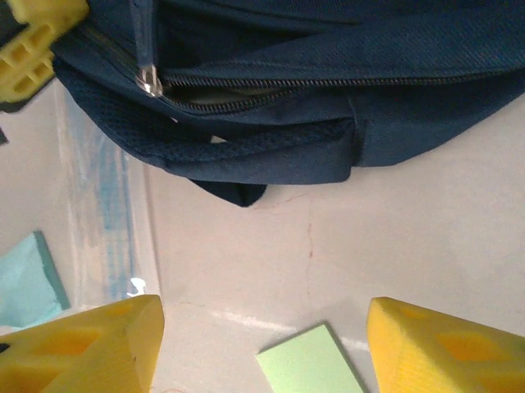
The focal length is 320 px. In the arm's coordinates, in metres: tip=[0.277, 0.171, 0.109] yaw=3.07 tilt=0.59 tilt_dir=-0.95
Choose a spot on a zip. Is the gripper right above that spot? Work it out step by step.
Zip: at (117, 55)
Where the gripper would land: (331, 252)
Gap right in the image ≈ -0.079 m
Gap up in the image ≈ 0.094 m
Image right, in the arm's axes = (cos(yaw), sin(yaw)) = (cos(3.07), sin(3.07)) = (-0.997, 0.072)
Image up, in the arm's axes = (-sin(yaw), cos(yaw)) = (-0.072, -0.997)
Move = gap right × image right + gap up × image up = -0.079 × (-0.997, 0.072) + 0.094 × (-0.072, -0.997) = (0.072, -0.099) m
Target = tip + move = (0.277, 0.171) + (0.072, -0.099) = (0.349, 0.072) m
Length of the move = √(0.072² + (-0.099)²) = 0.122 m
Lined up (within 0.02 m)? 0.122 ≥ 0.02, so no
